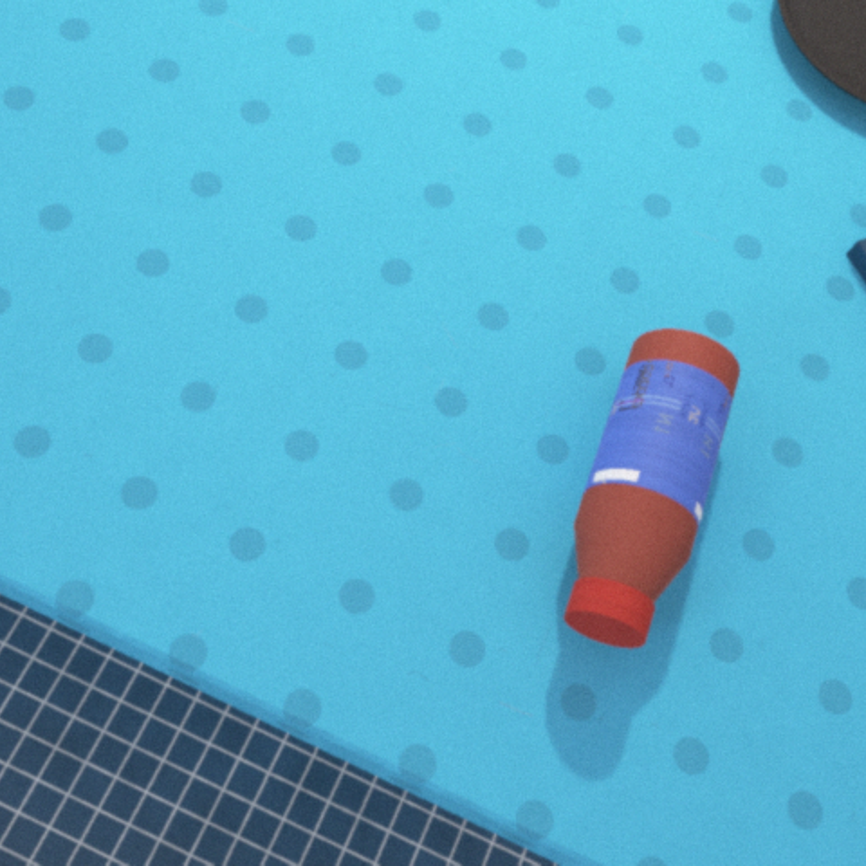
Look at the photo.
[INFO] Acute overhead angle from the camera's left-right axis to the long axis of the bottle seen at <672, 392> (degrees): 70°
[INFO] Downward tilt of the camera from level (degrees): 64°
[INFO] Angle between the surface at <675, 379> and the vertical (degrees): 75°
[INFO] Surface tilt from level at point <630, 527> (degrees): 26°
